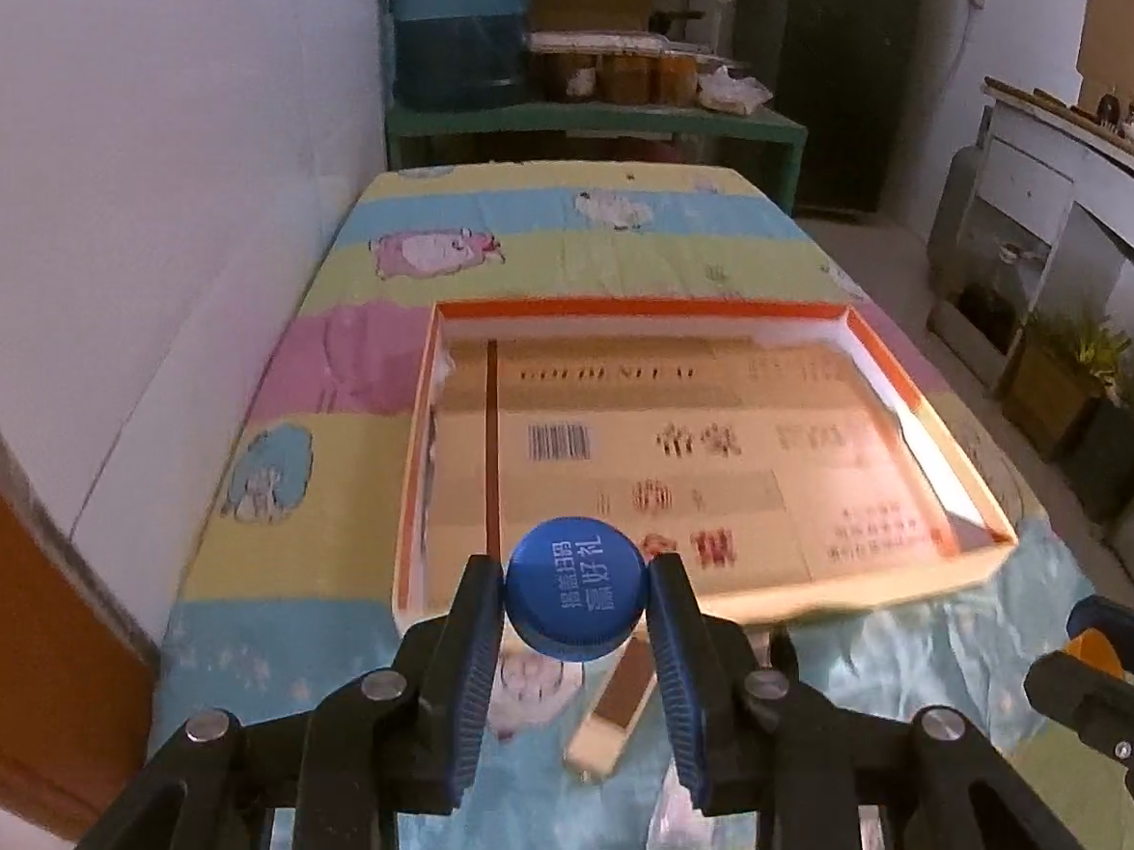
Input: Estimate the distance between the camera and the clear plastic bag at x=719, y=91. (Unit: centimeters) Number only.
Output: 100.5
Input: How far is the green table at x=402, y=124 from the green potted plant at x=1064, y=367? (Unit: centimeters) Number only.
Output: 146.7
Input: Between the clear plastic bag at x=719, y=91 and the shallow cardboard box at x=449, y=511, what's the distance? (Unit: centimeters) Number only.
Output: 105.4
